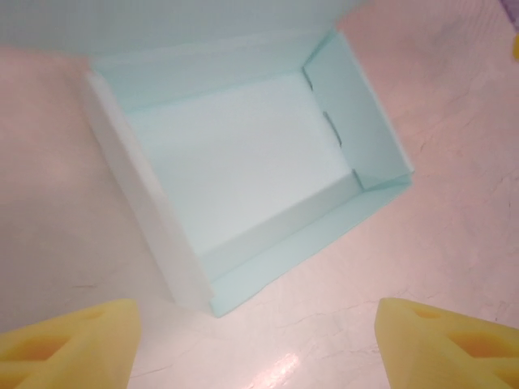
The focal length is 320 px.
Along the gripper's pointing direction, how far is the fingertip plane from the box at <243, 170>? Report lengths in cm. About 10.8 centimetres along the axis.
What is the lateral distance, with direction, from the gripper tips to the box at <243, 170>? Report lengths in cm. Just about 0.7 centimetres to the left.
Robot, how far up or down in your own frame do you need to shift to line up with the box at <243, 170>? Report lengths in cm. It's 0.3 centimetres up.
